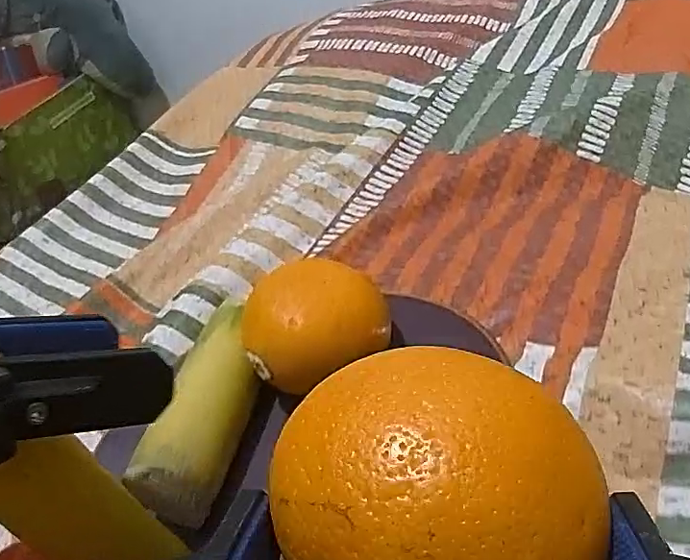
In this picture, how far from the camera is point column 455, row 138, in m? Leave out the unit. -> 0.415
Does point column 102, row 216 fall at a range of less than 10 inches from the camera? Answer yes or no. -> no
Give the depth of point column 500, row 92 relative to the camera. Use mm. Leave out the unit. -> 444
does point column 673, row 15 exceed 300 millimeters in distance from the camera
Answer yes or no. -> yes
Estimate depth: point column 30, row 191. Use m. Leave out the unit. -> 1.401
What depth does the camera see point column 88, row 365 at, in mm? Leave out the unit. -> 126
